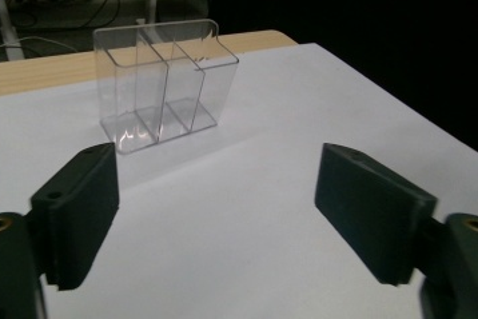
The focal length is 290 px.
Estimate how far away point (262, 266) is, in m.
0.24
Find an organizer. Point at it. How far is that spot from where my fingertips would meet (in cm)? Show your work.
Where the fingertips would meet: at (224, 164), depth ~ 11.2 cm
Organizer: at (170, 62), depth ~ 23.9 cm
Ahead = object depth - fingertip depth = 23.9 - 11.2 = 12.7 cm
Right of the fingertips ~ -3.4 cm
Down from the fingertips ~ -8.2 cm
Straight-line distance = sqrt(ahead**2 + right**2 + down**2) = sqrt(12.7**2 + (-3.4)**2 + (-8.2)**2) = 15.5 cm
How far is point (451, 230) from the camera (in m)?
0.07
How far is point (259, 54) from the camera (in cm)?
49.0
